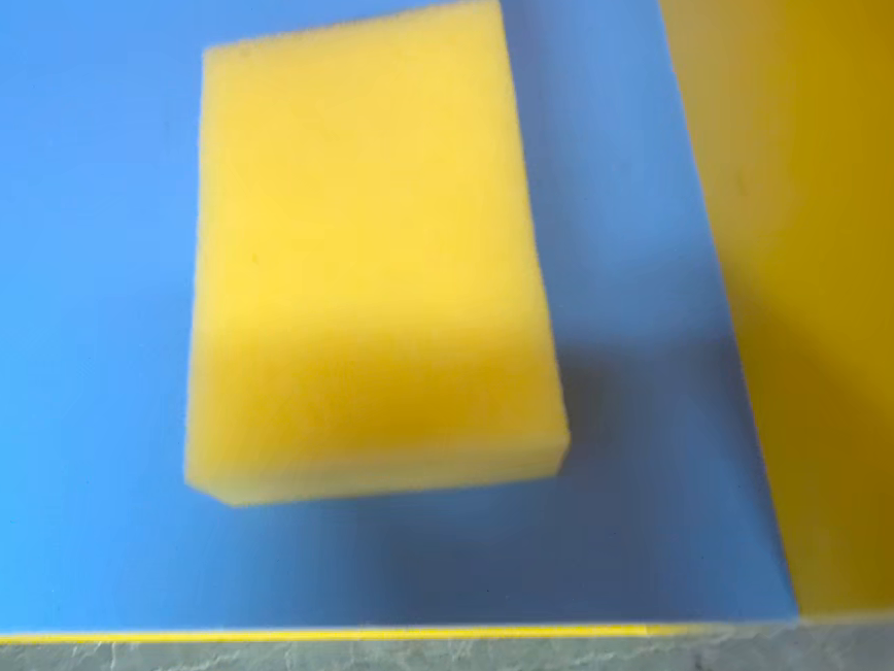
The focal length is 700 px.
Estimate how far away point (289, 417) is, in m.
0.131
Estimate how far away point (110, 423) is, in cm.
16.9
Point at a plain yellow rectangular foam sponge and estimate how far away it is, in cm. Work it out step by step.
Location: (368, 250)
Endpoints: (195, 287), (533, 233)
Apparent size = √((533 − 195)² + (287 − 233)²) = 342 px
Real size ≈ 6.9 cm
Depth = focal length × real size ÷ apparent size = 700 × 6.9 ÷ 342 = 14.1 cm
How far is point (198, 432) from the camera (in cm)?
13.3
